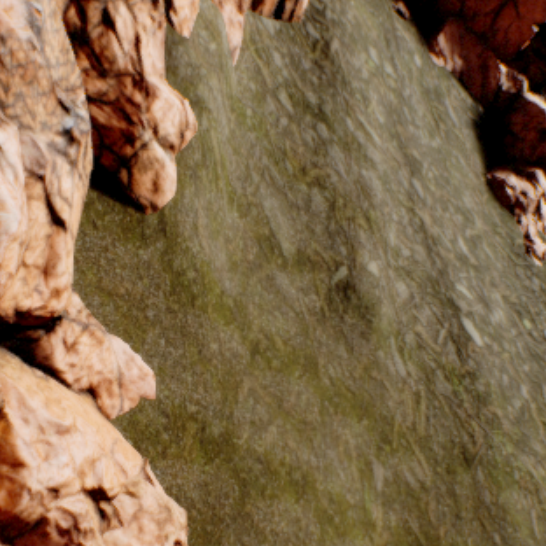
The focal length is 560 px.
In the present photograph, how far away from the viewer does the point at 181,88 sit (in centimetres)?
1467

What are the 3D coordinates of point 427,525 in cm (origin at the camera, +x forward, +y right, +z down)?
(1799, 487, 820)

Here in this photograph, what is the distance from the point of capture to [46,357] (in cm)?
907

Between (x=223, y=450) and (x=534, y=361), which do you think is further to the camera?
(x=534, y=361)

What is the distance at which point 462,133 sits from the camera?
36362 millimetres

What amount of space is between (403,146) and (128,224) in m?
18.7

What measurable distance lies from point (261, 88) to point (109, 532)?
15382 millimetres

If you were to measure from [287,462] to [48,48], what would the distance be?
10.7 m

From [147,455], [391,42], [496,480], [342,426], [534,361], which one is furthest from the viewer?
[391,42]

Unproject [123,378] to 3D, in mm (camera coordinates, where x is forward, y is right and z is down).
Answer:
(10862, -3061, 2172)

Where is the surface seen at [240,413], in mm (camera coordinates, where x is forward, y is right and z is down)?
(13452, -847, 3507)

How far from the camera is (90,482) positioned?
8.85 m

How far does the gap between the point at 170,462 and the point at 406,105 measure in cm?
2432

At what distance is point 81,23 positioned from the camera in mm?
12407

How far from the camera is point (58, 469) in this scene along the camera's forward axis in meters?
8.09

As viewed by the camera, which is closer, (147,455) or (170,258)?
(147,455)

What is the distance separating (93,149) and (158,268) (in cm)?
290

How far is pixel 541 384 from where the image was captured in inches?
1121

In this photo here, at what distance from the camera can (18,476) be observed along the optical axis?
7500mm

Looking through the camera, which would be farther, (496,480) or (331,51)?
(331,51)

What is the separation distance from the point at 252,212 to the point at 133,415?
786 cm

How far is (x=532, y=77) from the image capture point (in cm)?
4345

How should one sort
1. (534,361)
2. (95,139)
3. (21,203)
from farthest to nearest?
(534,361)
(95,139)
(21,203)
